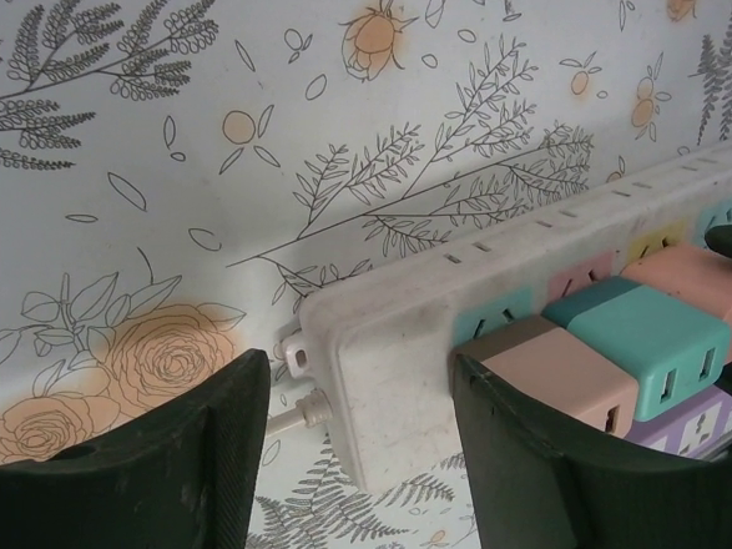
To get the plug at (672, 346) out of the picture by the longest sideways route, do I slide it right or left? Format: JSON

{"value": "left"}

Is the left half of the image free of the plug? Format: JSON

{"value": "yes"}

